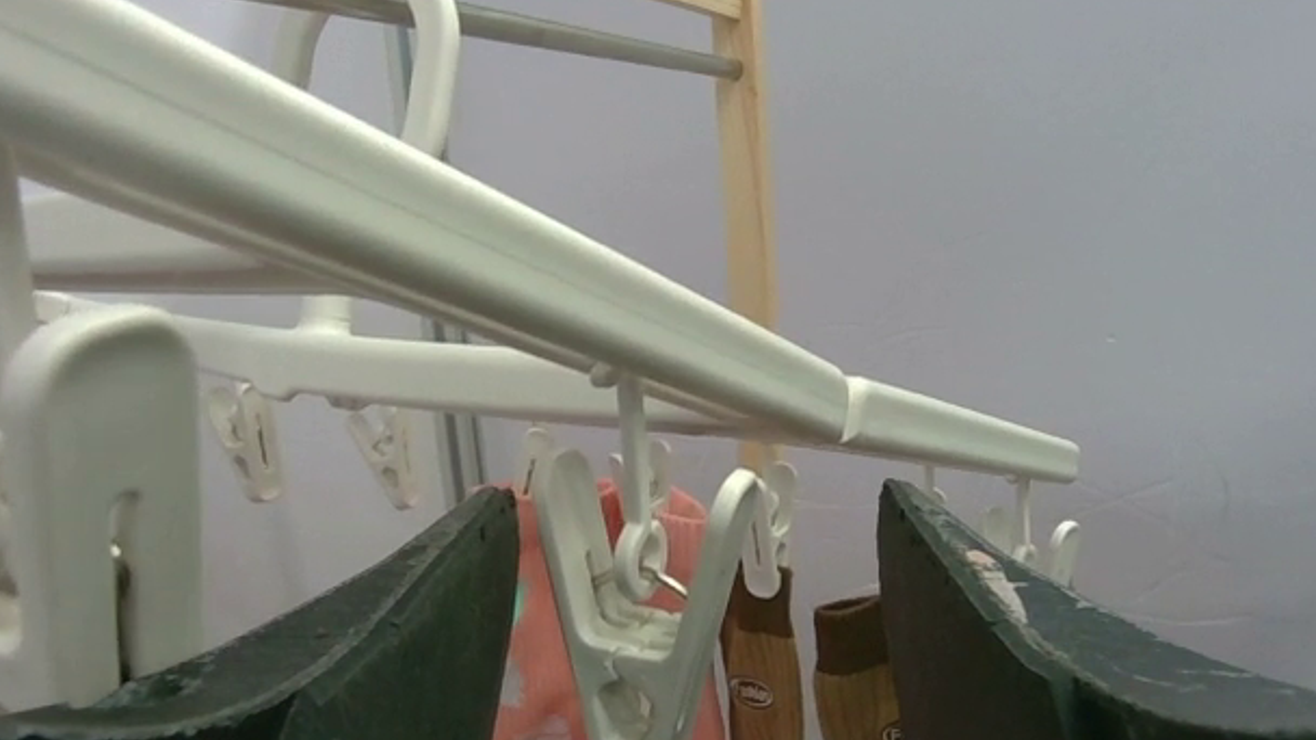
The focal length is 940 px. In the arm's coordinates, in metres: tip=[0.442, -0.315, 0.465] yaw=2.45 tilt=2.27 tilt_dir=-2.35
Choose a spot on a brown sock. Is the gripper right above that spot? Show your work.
Brown sock: pixel (856, 686)
Going straight down, the gripper lands at: (695, 503)
Offset right in the picture ≈ 0.044 m
Offset up in the picture ≈ 0.179 m (measured in the arm's xy plane; from this camera angle, the point appears below the landing spot)
Picture right, in the arm's axes = (cos(yaw), sin(yaw)) = (cos(2.45), sin(2.45)) = (-0.770, 0.638)
Picture up, in the arm's axes = (-sin(yaw), cos(yaw)) = (-0.638, -0.770)
Move = offset right · picture right + offset up · picture up = 0.044 · (-0.770, 0.638) + 0.179 · (-0.638, -0.770) = (-0.148, -0.110) m
New position = tip + move = (0.442, -0.315) + (-0.148, -0.110) = (0.294, -0.425) m
Length of the move = √((-0.148)² + (-0.110)²) = 0.184 m
Lined up (within 0.02 m)? 0.184 ≥ 0.02, so no
